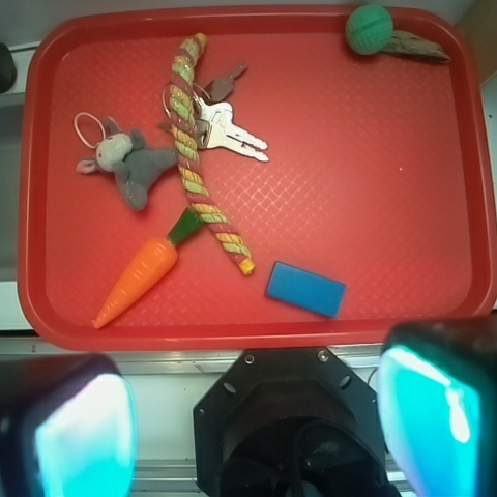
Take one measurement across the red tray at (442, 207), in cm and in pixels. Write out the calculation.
Physical size ≈ 41.9 cm
Edges: (21, 183), (490, 171)
Apparent size = sqrt((490 - 21)^2 + (183 - 171)^2) = 469 px
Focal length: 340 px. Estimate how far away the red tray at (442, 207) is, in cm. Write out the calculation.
Distance = focal length * physical size / apparent size = 340 * 41.9 / 469 = 30.4 cm
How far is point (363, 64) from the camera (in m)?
0.314
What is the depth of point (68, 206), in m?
0.301
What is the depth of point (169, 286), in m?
0.294
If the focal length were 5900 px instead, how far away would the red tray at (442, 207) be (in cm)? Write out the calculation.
Distance = focal length * physical size / apparent size = 5900 * 41.9 / 469 = 527.1 cm
